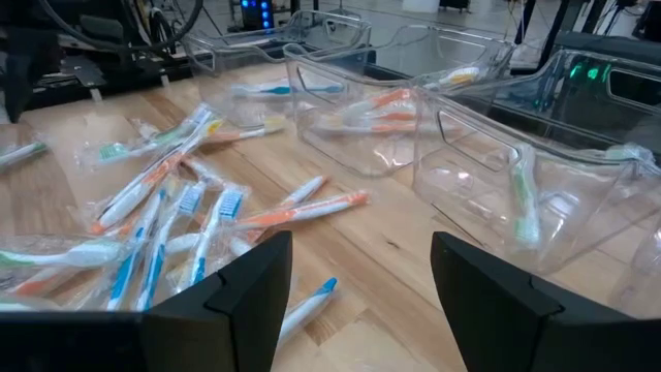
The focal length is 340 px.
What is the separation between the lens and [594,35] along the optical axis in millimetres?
2394

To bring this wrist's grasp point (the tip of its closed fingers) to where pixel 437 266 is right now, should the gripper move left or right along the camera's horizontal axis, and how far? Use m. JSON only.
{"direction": "right", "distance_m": 0.022}

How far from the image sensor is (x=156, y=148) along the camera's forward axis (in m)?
0.369

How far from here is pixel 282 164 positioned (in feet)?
1.233

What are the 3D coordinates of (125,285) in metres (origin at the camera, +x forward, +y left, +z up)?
(0.210, 0.129, -0.062)

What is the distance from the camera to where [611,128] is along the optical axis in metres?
0.405

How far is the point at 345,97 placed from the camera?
1.083 ft

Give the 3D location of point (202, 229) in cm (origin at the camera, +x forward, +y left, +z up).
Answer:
(25.5, 9.7, -3.2)

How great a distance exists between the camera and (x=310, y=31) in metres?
0.757

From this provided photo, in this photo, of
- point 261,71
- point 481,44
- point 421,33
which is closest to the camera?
point 481,44

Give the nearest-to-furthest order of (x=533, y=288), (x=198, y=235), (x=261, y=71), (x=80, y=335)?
(x=80, y=335) → (x=533, y=288) → (x=198, y=235) → (x=261, y=71)

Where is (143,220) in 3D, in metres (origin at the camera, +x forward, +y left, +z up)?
(0.257, 0.144, -0.025)

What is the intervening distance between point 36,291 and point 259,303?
240mm

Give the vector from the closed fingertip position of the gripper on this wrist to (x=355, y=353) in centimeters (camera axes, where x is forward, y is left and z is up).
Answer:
(9.3, -0.5, -8.2)

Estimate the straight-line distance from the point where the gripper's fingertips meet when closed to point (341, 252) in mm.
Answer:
164

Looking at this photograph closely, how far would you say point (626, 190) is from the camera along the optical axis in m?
0.207

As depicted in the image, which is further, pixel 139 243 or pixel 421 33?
pixel 421 33

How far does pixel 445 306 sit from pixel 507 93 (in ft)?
1.543

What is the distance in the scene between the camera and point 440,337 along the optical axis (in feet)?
0.695

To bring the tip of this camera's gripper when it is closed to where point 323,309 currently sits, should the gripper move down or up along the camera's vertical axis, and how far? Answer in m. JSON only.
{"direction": "down", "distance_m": 0.064}

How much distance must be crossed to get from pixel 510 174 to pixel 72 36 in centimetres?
38.3

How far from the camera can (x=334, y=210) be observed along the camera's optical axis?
0.307 metres

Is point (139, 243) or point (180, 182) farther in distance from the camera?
point (180, 182)

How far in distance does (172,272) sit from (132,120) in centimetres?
32.8

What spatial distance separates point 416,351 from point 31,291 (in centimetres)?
25.4

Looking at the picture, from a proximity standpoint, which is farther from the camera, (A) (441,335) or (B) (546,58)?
(B) (546,58)

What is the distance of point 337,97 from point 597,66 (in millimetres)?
299
